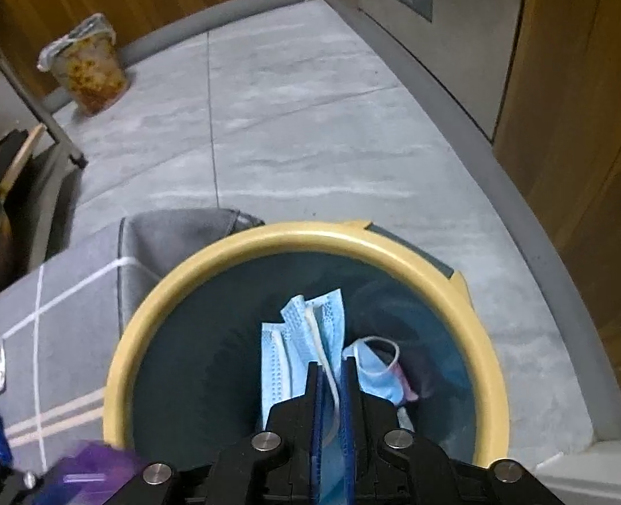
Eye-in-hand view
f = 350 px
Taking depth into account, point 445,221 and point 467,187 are 8.6 centimeters apart.
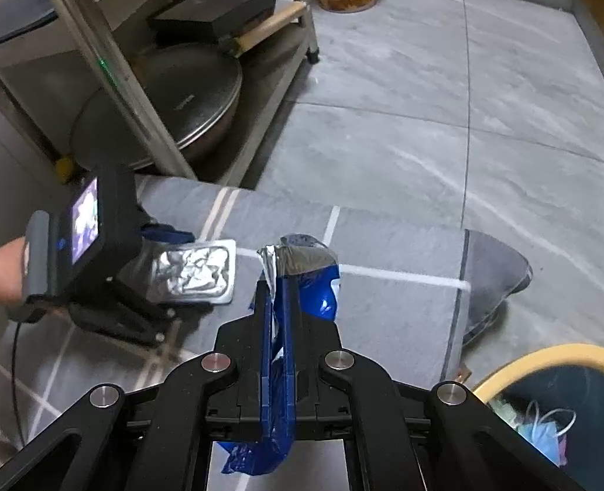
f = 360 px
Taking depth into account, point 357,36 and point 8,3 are 88.3 centimeters apart.
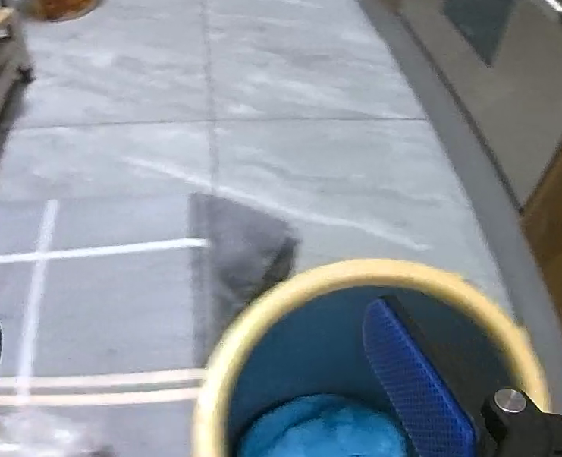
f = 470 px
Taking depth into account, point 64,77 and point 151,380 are 81.4 centimeters apart.
